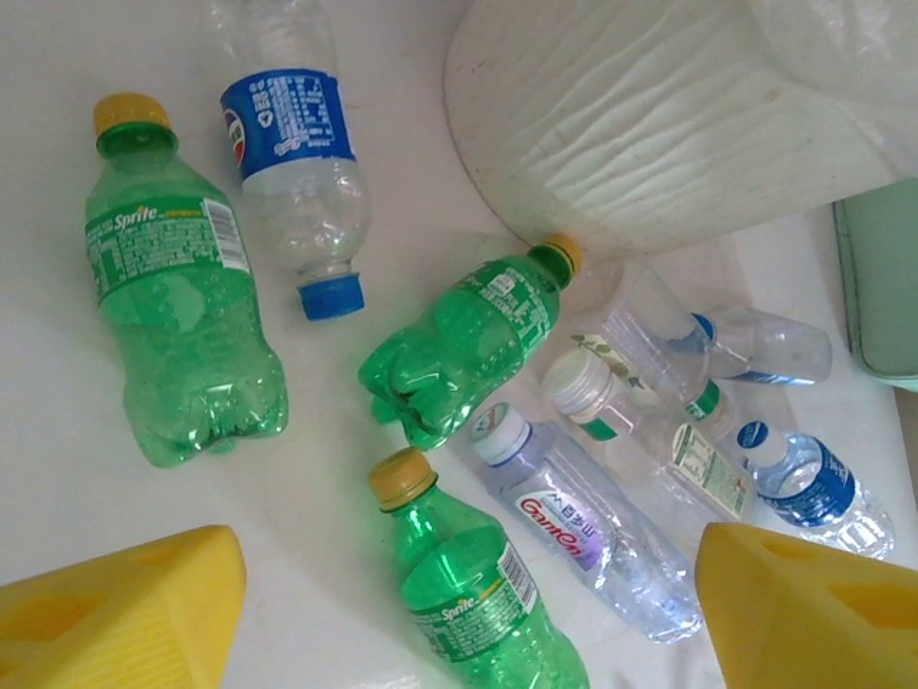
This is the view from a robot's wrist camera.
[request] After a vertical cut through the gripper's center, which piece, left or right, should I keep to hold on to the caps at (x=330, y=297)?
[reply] Left.
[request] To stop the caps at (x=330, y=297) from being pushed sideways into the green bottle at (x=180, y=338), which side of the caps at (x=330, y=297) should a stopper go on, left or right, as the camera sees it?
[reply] Left.
